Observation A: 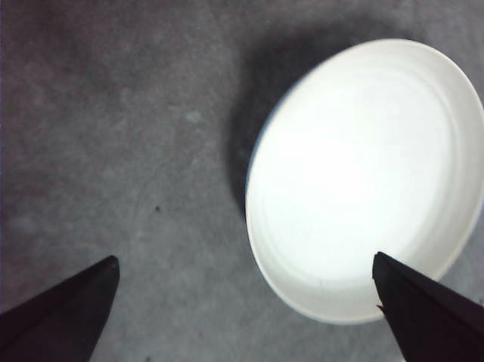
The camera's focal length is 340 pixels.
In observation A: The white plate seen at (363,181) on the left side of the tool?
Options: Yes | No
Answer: No
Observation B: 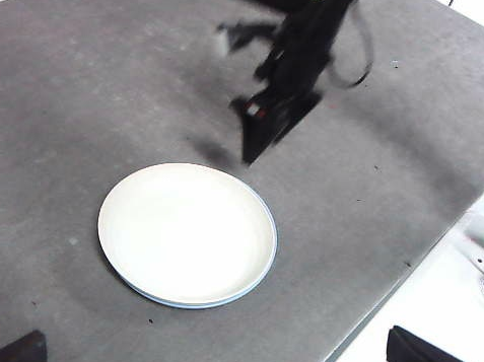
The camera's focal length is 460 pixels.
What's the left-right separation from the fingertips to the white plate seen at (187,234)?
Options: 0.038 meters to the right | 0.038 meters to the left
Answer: 0.038 meters to the left
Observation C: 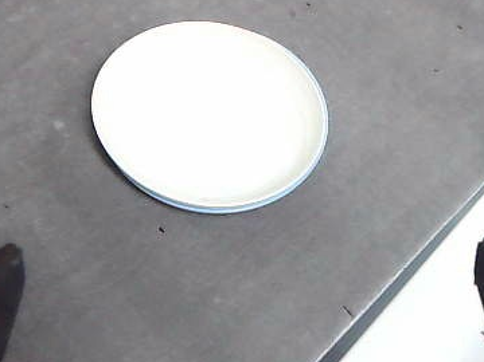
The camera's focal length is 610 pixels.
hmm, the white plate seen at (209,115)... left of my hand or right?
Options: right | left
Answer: left
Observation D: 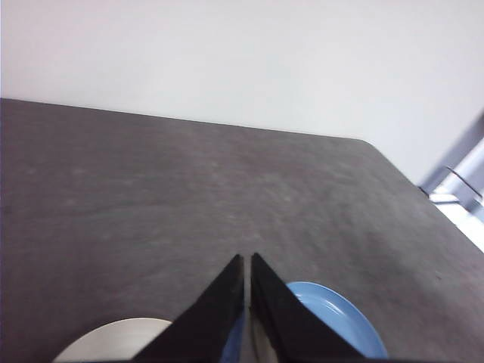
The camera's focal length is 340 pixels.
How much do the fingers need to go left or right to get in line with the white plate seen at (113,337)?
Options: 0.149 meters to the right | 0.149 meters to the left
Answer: 0.149 meters to the left
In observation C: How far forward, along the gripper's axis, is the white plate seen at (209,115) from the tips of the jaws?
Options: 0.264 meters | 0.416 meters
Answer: 0.416 meters
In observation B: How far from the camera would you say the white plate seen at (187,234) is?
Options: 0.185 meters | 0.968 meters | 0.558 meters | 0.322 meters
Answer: 0.558 meters
